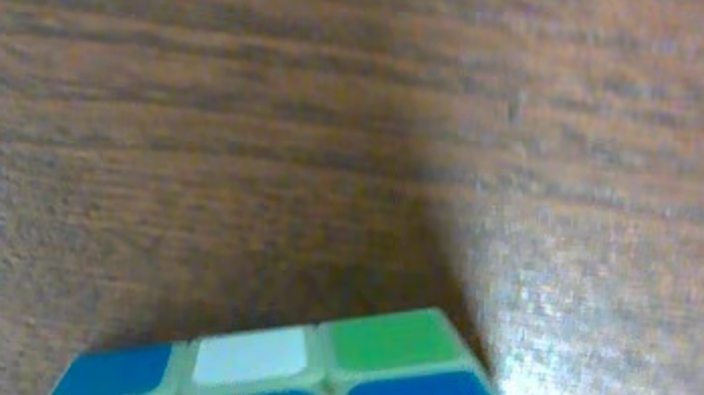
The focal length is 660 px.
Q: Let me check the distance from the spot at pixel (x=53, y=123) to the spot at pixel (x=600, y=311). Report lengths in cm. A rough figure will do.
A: About 8 centimeters apart.
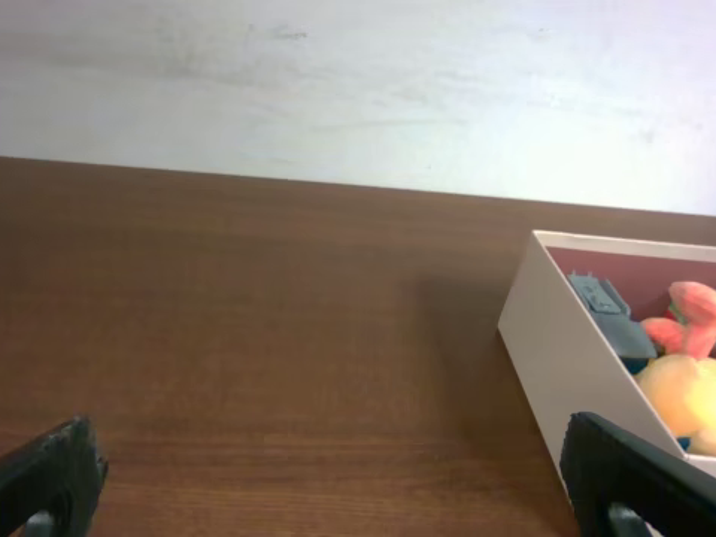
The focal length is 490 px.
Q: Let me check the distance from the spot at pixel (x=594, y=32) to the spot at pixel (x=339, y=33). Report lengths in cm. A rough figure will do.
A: About 28 centimeters apart.
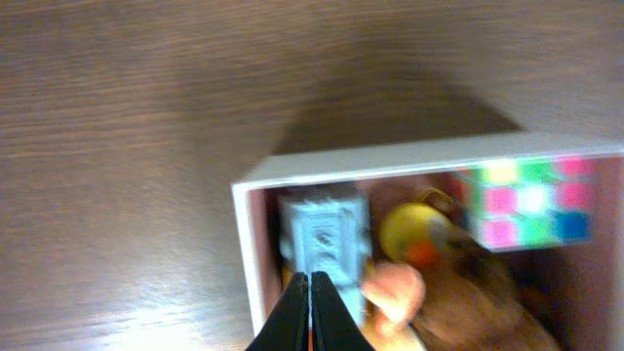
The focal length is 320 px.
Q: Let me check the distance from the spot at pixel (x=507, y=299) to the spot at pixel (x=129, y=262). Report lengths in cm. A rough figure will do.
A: About 28 centimeters apart.
